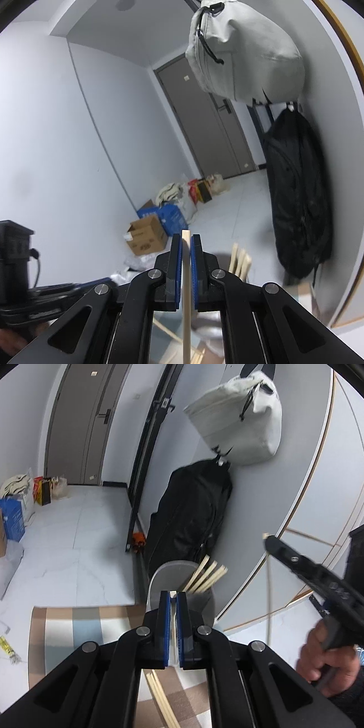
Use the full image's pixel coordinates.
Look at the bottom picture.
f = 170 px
Which one is closer to the lens, the grey door located at x=82, y=420 or the single chopstick located at x=269, y=588, in this image? the single chopstick
does the long black bag located at x=194, y=512 exceed 0.2 meters in distance from the camera yep
From the camera's point of view, is point x=146, y=422 or the grey utensil holder located at x=172, y=577 farther away? point x=146, y=422
camera to the pale tiled floor located at x=82, y=543 distance pls
Use m. 1.036 meters
What's the z-distance of the checked rug located at x=74, y=633 from the camera, in m? 0.253 meters
Given point x=263, y=520 and the white drawstring bag located at x=245, y=417, return the one closer to the camera. the white drawstring bag located at x=245, y=417
